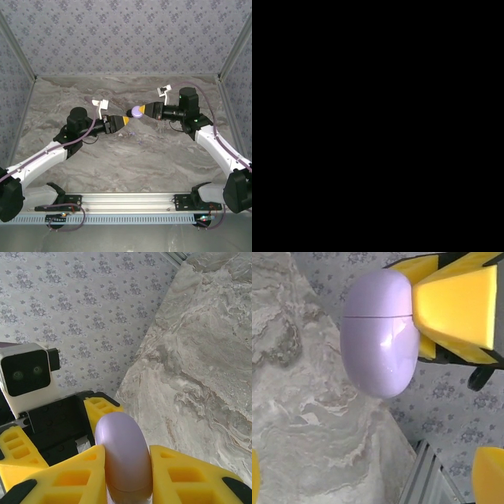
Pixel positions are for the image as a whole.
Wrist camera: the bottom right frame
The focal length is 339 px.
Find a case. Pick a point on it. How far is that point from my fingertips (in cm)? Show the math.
Where the fingertips would meet: pixel (365, 466), depth ≈ 9.3 cm
Case: pixel (378, 334), depth ≈ 11.5 cm
Forward = object depth − fingertip depth = 11.5 − 9.3 = 2.2 cm
Right of the fingertips ≈ 0.5 cm
Down from the fingertips ≈ -3.6 cm
Straight-line distance = √(forward² + right² + down²) = √(2.2² + 0.5² + (-3.6)²) = 4.2 cm
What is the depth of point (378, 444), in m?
0.604
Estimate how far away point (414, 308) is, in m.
0.134
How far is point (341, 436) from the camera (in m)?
0.526
